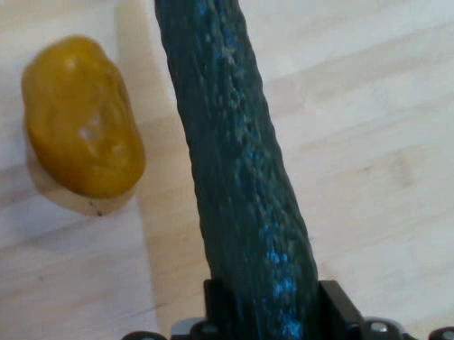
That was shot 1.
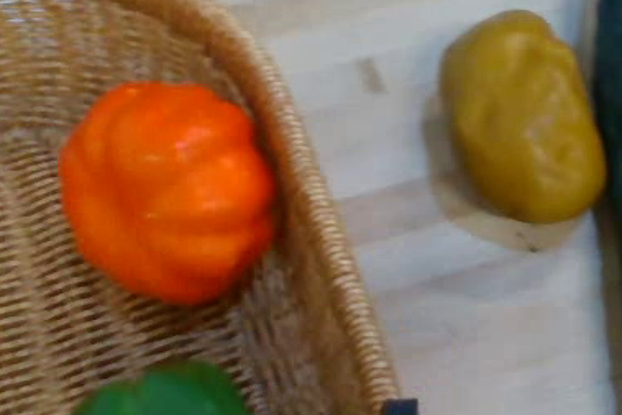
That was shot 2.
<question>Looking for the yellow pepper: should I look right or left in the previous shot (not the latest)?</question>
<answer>left</answer>
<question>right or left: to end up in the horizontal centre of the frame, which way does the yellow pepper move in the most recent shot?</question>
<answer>left</answer>
